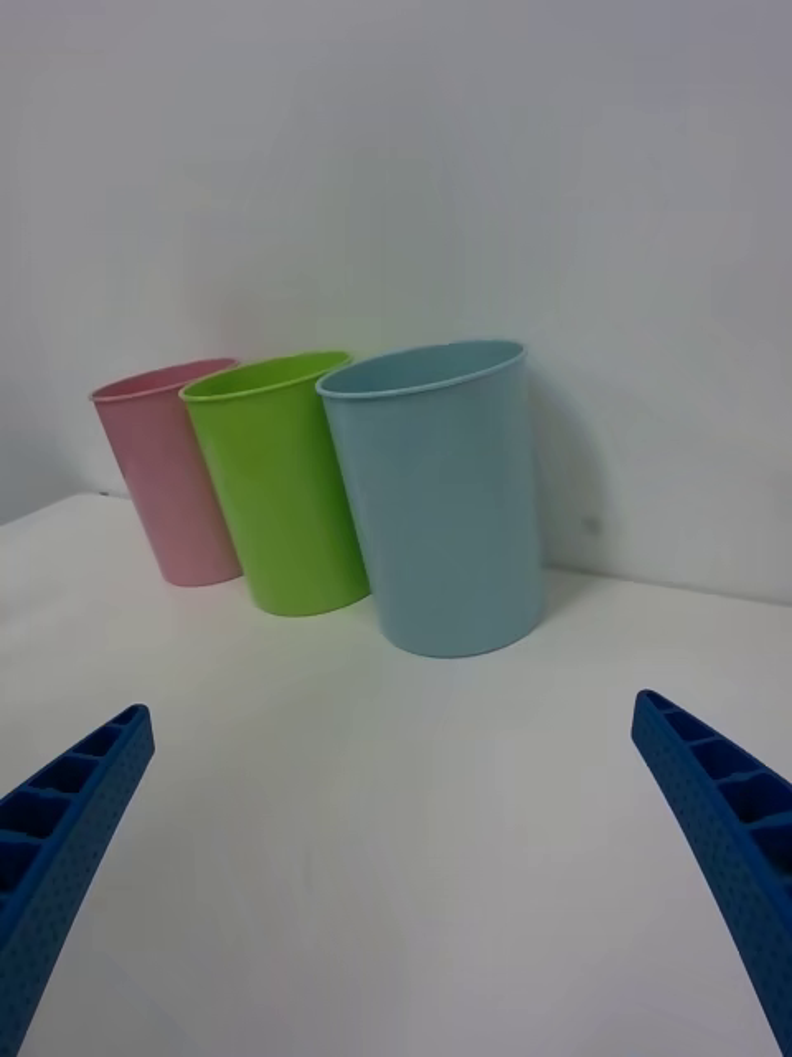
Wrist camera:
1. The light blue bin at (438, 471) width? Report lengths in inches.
6
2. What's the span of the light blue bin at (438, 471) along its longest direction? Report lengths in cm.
26
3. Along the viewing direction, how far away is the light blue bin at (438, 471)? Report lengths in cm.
45
